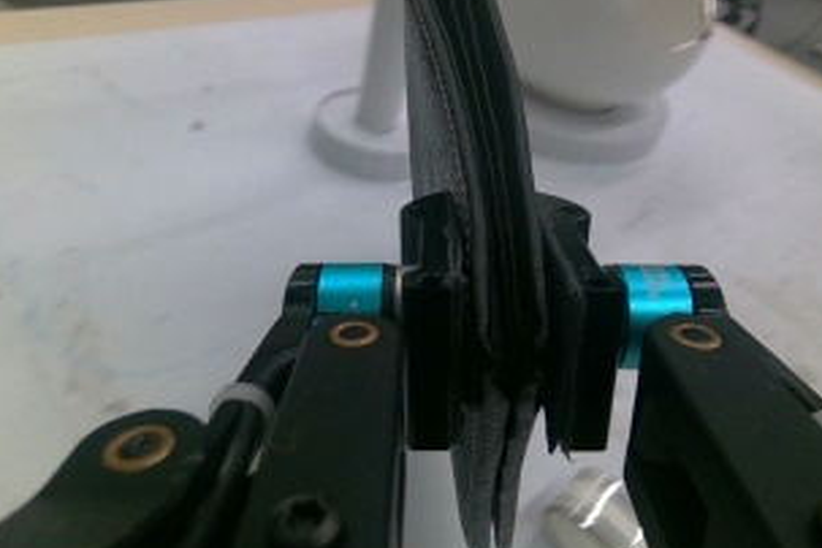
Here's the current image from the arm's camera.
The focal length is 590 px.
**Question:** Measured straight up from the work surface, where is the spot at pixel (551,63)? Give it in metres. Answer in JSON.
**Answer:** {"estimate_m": 0.045}

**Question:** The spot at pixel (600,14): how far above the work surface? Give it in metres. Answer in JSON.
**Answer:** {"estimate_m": 0.079}

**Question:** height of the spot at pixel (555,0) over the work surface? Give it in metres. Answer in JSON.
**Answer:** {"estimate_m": 0.077}

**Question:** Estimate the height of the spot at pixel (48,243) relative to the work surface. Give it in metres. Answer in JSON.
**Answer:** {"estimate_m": 0.000}

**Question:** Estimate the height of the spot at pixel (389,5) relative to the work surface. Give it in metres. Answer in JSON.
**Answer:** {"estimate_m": 0.073}

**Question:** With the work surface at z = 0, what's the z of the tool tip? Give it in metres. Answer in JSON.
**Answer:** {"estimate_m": 0.087}

